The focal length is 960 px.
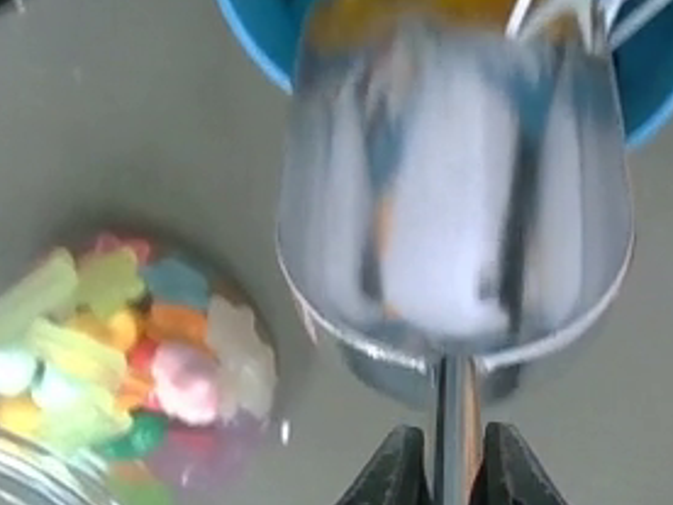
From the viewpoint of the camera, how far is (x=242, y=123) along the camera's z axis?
0.854ft

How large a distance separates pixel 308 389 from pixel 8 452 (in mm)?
103

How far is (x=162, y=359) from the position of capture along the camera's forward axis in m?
0.270

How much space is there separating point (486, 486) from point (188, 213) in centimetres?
18.3

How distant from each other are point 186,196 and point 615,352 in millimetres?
128

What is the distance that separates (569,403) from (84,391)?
0.139 meters

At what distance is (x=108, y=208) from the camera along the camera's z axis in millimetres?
285

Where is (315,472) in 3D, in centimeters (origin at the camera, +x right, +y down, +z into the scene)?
(-0.6, 7.2, 31.4)

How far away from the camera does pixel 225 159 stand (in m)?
0.267

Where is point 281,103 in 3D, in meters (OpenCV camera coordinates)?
(-0.013, -0.038, 0.254)

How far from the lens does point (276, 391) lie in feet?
0.992

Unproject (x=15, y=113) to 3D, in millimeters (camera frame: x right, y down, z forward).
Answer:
(-86, -38, 278)

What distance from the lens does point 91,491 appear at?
0.218 m

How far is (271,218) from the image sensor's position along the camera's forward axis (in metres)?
0.272

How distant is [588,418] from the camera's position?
0.275 m

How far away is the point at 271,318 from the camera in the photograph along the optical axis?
0.288 meters
